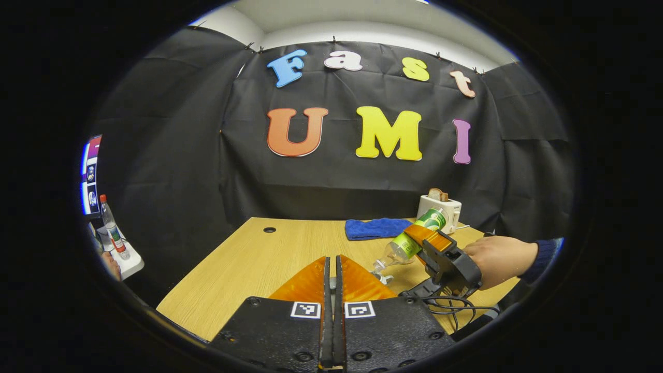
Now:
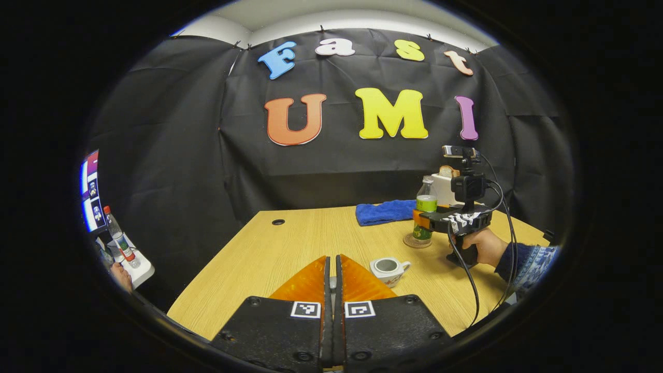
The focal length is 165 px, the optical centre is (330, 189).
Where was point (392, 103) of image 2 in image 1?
[391, 124]
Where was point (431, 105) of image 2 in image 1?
[428, 127]
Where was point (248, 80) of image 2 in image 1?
[255, 84]
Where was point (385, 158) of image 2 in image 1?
[378, 177]
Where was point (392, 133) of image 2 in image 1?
[387, 154]
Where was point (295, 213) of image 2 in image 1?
[286, 223]
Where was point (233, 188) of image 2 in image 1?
[227, 192]
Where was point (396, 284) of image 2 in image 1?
hidden
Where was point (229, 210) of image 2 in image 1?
[222, 213]
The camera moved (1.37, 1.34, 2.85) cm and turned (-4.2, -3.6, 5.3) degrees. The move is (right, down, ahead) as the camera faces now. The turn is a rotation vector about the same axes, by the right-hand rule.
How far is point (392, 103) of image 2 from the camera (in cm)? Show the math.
Same point in image 1: (391, 124)
Lens distortion: too large to triangulate
Depth by eye ≈ 64.9 cm
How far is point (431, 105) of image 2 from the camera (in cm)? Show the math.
Same point in image 1: (428, 127)
Lens distortion: too large to triangulate
Depth by eye ≈ 61.5 cm
